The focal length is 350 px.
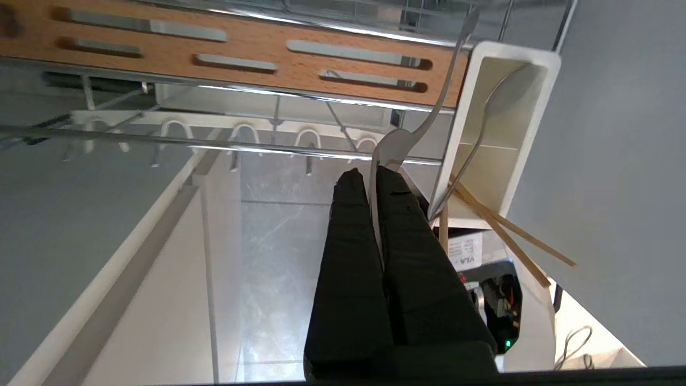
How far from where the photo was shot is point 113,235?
0.972 ft

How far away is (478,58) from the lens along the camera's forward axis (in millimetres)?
242

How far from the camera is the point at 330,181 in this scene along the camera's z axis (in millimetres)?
942

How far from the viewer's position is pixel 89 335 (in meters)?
0.246

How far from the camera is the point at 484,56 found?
24.1cm

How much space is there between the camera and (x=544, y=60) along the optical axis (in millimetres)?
250

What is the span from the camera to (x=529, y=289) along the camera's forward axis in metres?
0.867

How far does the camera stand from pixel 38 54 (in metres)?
0.232

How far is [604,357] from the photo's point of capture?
1.432 metres
